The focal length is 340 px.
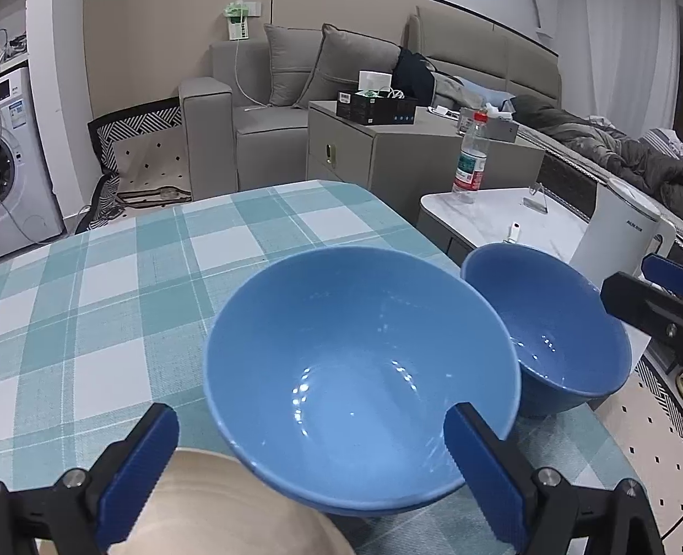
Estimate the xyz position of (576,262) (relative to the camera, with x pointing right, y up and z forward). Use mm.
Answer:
(493, 44, 583)

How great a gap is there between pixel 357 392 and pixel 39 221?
1.625 m

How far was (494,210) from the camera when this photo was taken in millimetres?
777

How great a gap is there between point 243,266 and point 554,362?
1.112ft

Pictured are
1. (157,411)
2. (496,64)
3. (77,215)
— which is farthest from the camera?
(496,64)

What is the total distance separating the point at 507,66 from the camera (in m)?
2.094

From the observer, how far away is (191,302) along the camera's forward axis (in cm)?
31.4

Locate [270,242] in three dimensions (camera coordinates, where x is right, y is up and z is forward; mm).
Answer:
(-86, 44, 406)

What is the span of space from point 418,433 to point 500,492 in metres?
0.138

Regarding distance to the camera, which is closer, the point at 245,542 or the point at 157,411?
the point at 157,411

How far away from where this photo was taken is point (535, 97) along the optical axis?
5.047ft

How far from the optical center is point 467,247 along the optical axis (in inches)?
25.38

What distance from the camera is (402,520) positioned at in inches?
6.94

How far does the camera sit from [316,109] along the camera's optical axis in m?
0.963

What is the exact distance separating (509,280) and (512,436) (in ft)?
0.469

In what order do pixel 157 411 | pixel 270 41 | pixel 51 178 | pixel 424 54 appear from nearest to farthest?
pixel 157 411 → pixel 51 178 → pixel 270 41 → pixel 424 54

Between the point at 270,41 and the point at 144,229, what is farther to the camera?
the point at 270,41

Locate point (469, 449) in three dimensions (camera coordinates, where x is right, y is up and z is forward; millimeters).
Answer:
(41, -52, 89)

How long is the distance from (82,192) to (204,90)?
0.744 m

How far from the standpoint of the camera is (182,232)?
0.411m

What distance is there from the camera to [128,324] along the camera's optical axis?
0.919ft

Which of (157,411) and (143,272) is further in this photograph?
(143,272)

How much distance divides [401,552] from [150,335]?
0.275 metres
